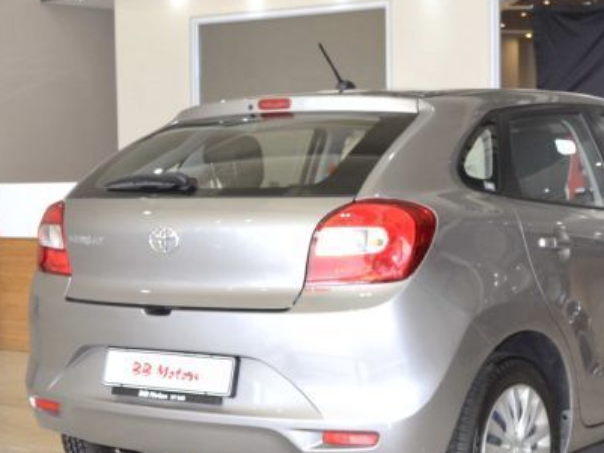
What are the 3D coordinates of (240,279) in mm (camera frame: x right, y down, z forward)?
(-170, 146, 3785)

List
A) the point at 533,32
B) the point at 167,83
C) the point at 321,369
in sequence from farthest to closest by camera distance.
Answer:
the point at 167,83 → the point at 533,32 → the point at 321,369

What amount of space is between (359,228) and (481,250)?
41cm

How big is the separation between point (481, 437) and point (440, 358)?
0.31 metres

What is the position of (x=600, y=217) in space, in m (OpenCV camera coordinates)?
(0.99, -0.03, 4.45)

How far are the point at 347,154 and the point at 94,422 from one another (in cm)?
110

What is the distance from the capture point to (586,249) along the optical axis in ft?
14.1

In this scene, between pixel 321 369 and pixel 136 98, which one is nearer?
pixel 321 369

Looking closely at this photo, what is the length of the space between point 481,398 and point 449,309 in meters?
0.30

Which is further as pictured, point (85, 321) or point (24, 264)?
point (24, 264)

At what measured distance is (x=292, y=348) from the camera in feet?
12.0

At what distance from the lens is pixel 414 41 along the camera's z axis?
35.1 feet

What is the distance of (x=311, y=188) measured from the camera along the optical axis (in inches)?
150

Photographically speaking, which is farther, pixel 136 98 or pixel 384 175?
pixel 136 98

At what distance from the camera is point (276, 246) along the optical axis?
3724 millimetres

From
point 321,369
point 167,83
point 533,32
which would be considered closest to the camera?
point 321,369

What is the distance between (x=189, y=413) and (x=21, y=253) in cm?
617

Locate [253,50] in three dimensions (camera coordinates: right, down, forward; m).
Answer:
(-0.42, -1.56, 12.19)

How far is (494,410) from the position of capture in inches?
153

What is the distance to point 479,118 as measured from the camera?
413 cm

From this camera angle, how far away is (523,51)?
32.9 ft

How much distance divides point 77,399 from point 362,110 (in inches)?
47.8

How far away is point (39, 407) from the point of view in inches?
168
